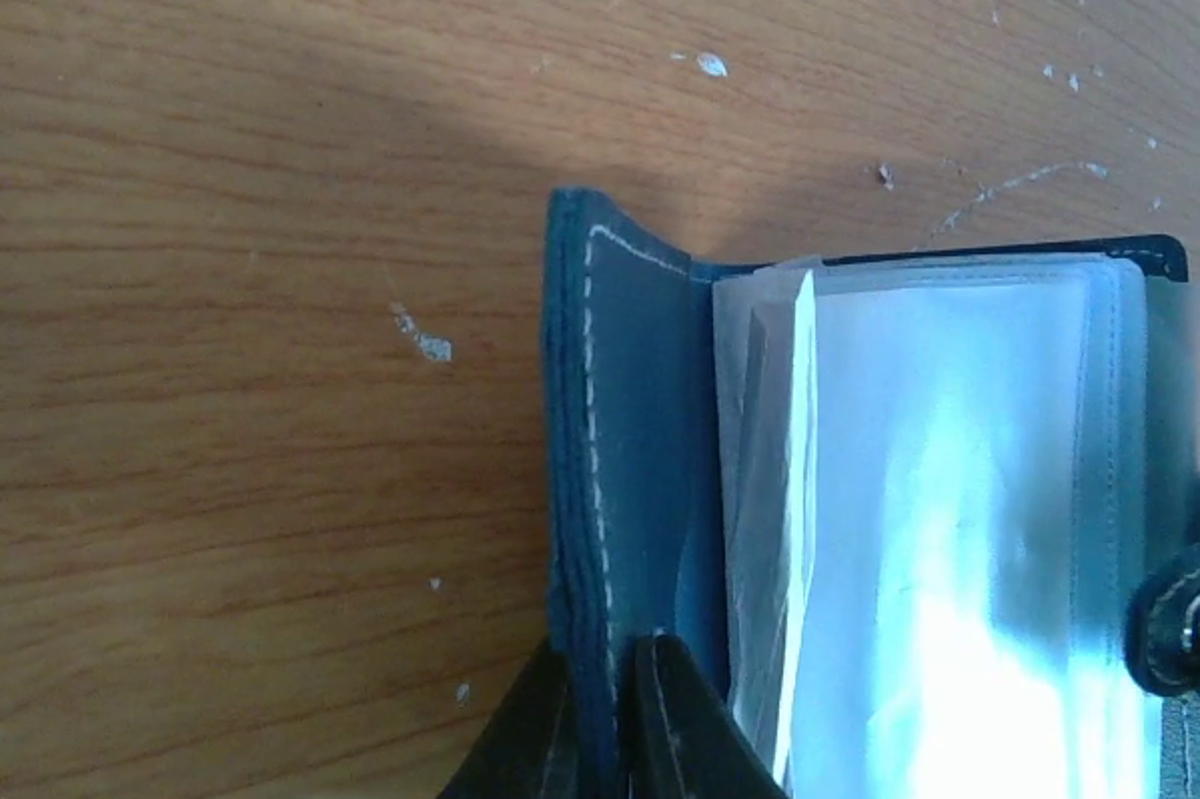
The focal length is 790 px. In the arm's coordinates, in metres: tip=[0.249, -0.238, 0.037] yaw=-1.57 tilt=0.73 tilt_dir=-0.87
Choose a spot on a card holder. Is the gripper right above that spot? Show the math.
Card holder: at (628, 331)
Going straight down, the gripper lands at: (505, 634)
Error right in the image ≈ -0.001 m
Error up in the image ≈ 0.042 m
Image right, in the arm's axes = (cos(yaw), sin(yaw)) = (cos(-1.57), sin(-1.57)) = (0.001, -1.000)
Image up, in the arm's axes = (-sin(yaw), cos(yaw)) = (1.000, 0.001)
Move = error right × image right + error up × image up = -0.001 × (0.001, -1.000) + 0.042 × (1.000, 0.001) = (0.042, 0.001) m
Goal = tip + move = (0.249, -0.238) + (0.042, 0.001) = (0.291, -0.237) m
Length of the move = √(0.042² + 0.001²) = 0.042 m
Lined up (within 0.02 m)? 0.042 ≥ 0.02, so no
